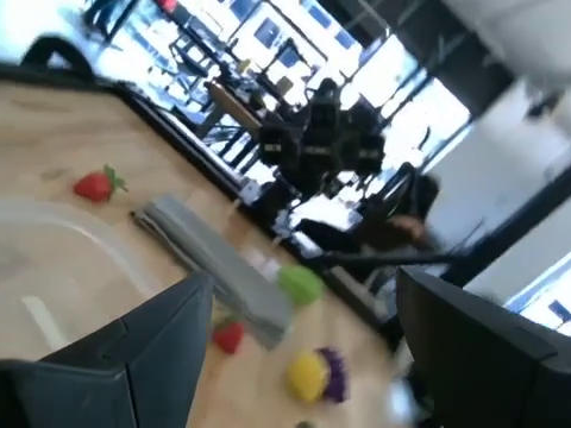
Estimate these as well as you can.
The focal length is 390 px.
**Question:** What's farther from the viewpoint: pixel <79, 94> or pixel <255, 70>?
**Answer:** pixel <255, 70>

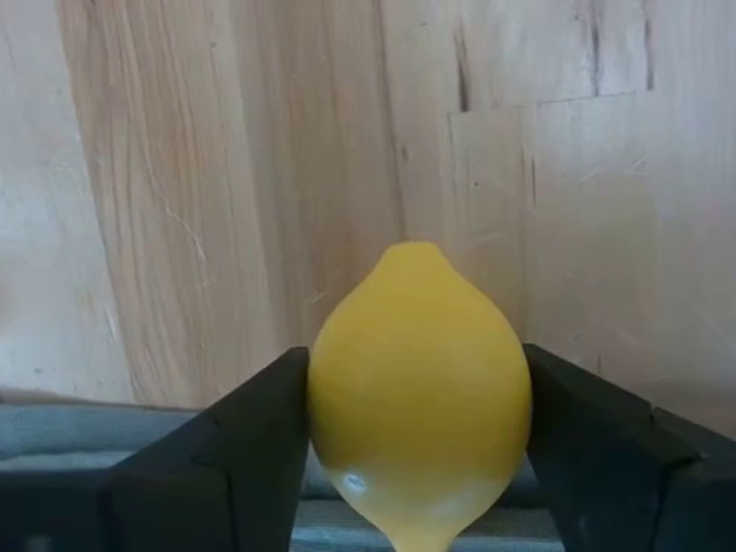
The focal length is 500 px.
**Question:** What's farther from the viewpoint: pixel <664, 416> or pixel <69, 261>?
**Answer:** pixel <69, 261>

